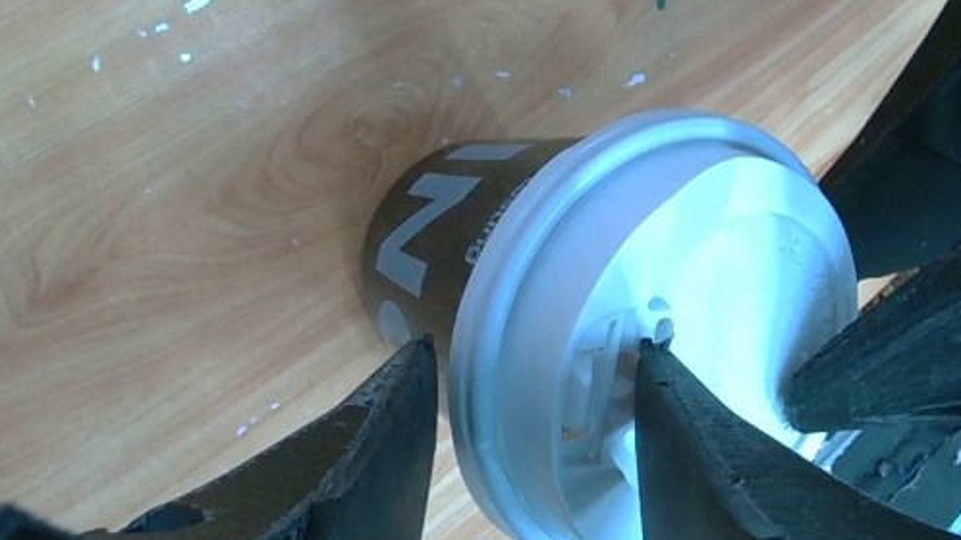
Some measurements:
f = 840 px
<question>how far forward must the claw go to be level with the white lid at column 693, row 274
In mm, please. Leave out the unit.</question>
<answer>7</answer>
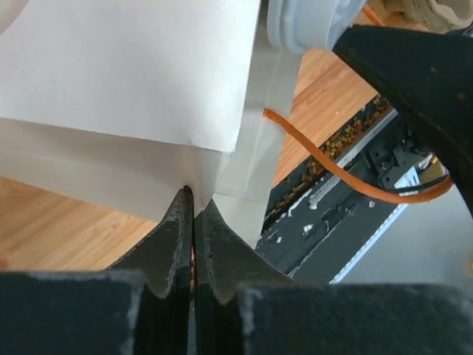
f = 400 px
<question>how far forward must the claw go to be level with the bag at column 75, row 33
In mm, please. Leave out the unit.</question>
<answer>16</answer>
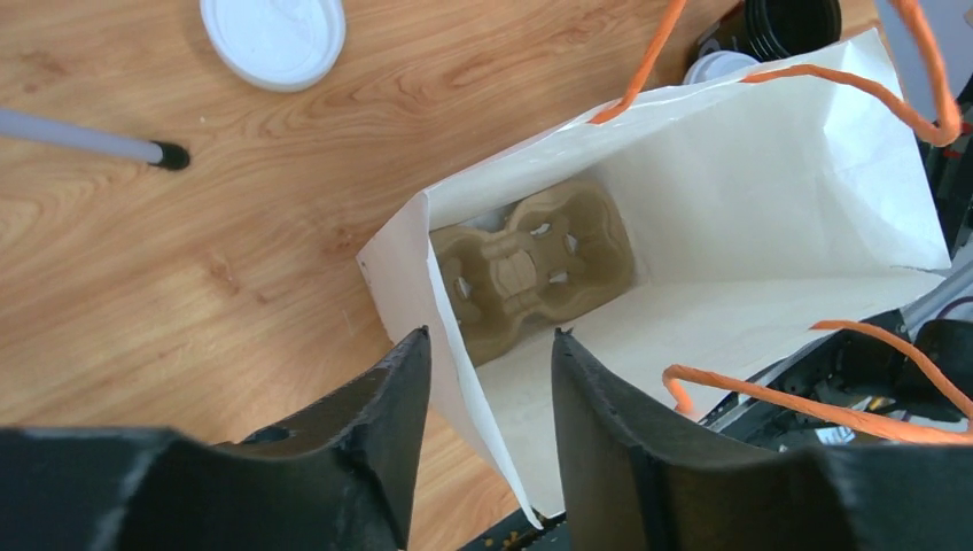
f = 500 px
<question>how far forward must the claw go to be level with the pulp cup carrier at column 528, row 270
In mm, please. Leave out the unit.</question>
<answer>189</answer>
